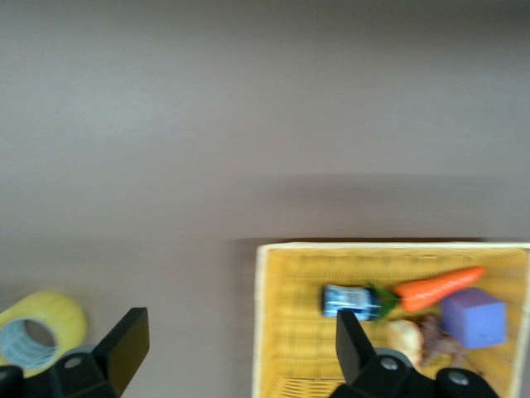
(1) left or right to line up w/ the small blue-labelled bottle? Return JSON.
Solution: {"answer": "right"}
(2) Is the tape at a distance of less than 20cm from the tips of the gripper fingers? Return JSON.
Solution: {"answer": false}
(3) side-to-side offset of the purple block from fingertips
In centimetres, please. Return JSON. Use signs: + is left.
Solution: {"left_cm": -30.1}
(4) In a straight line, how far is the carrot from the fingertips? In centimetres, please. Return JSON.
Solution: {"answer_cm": 40.4}
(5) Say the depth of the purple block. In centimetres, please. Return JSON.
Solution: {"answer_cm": 44.0}
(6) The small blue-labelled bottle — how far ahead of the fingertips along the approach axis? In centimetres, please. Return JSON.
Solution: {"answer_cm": 27.3}
